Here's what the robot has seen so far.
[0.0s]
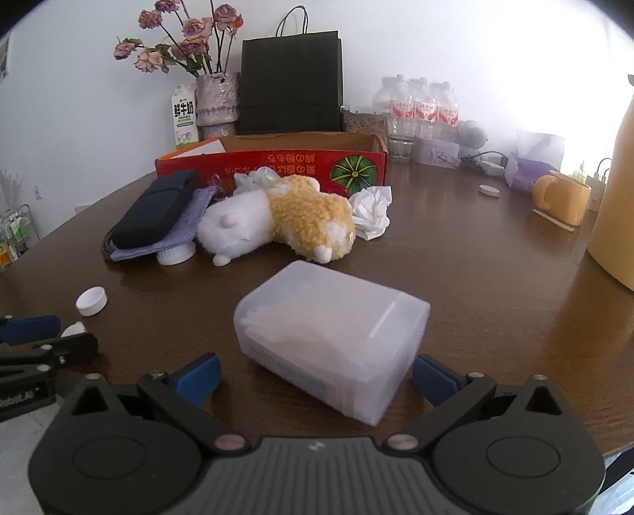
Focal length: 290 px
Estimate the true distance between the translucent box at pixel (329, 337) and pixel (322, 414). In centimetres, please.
4.3

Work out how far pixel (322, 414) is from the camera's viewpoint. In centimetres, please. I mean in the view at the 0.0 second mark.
13.6

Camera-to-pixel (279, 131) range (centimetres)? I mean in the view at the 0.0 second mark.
66.4

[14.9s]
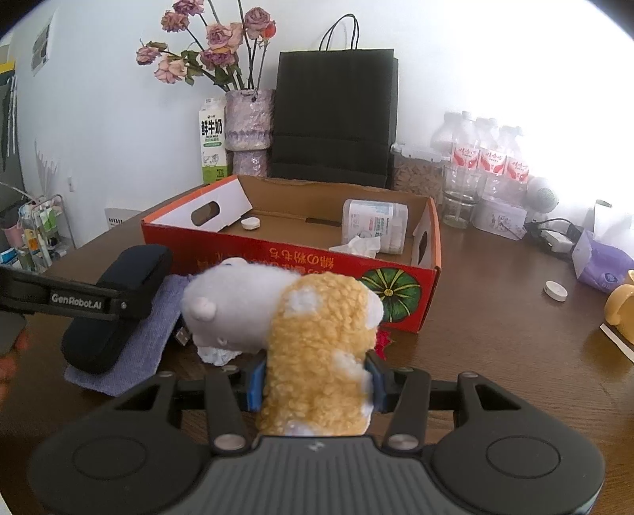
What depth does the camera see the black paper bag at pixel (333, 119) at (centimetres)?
52.4

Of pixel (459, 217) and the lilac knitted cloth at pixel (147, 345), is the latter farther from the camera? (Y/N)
N

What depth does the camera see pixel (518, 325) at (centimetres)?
27.3

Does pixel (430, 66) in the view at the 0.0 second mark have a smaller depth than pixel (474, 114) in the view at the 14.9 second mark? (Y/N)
N

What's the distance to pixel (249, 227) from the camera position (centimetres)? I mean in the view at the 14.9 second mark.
44.2

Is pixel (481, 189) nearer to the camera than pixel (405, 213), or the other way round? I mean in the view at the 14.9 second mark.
pixel (405, 213)

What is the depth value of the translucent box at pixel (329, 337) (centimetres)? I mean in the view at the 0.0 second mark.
12.6

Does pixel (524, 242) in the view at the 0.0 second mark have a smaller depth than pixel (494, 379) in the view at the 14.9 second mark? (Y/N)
N

